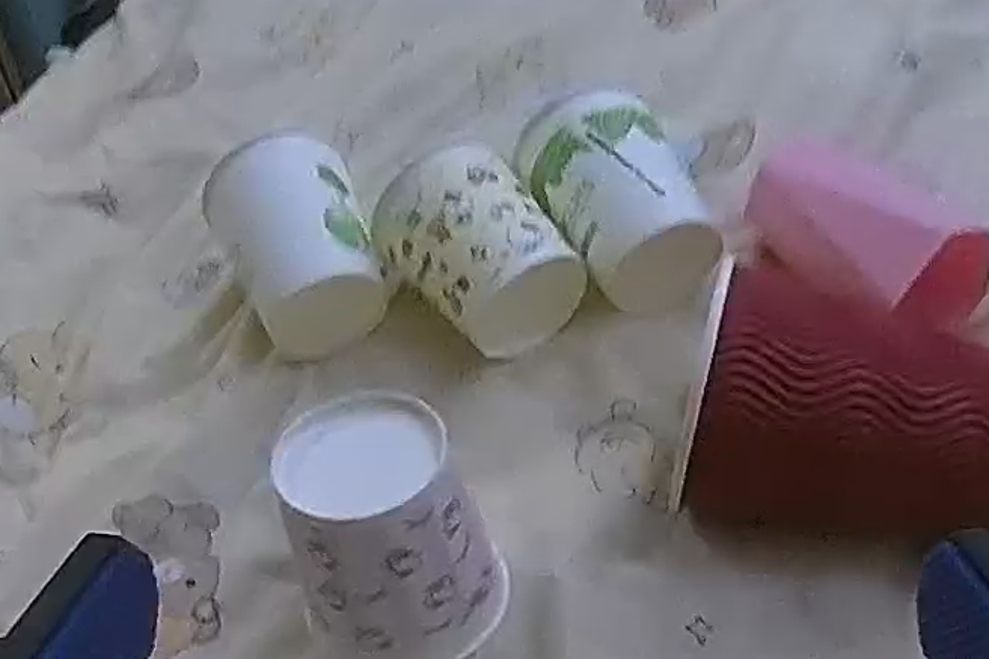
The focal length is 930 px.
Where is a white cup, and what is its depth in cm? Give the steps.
Location: (401, 564)
Edges: (300, 565), (475, 506)
Size in the image = sqrt((475 - 300)^2 + (565 - 506)^2) = 185 px
Physical size ≈ 5.5 cm
Depth = focal length * physical size / size in the image = 930 * 5.5 / 185 = 27.6 cm
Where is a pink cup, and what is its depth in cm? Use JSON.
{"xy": [845, 223], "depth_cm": 35.0}
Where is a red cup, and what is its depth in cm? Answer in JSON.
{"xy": [837, 415], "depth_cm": 26.6}
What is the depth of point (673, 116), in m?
0.481
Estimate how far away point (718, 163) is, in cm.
44.4
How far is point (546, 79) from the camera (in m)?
0.532
